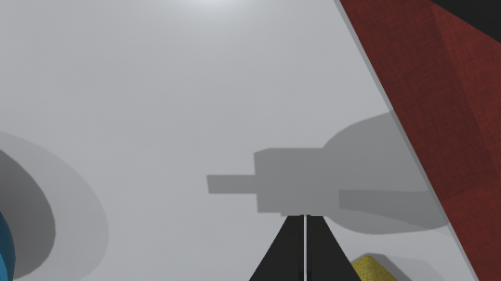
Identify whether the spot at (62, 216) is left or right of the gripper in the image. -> left
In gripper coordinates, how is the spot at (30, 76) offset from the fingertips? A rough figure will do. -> 11 centimetres left, 6 centimetres up, 2 centimetres forward
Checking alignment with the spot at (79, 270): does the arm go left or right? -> left
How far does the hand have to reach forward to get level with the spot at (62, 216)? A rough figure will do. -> 2 centimetres
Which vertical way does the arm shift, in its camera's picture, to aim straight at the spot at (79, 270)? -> down
